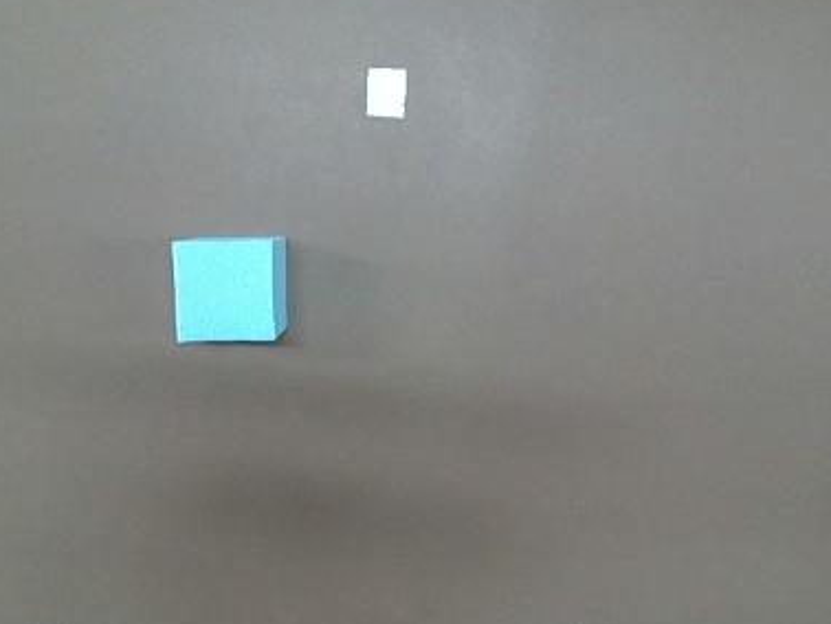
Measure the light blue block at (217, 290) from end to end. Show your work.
Physical size: about 6.5 cm
Edges: (174, 290), (284, 290)
Size in pixels = 284 - 174 = 110 px
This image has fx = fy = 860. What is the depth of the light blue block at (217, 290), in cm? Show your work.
Depth = focal length * physical size / size in pixels = 860 * 6.5 / 110 = 50.8 cm
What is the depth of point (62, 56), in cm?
54.0
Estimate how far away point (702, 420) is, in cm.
57.3
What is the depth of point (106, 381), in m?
0.571
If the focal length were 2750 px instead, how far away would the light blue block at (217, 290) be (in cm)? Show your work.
Depth = focal length * physical size / size in pixels = 2750 * 6.5 / 110 = 162.5 cm
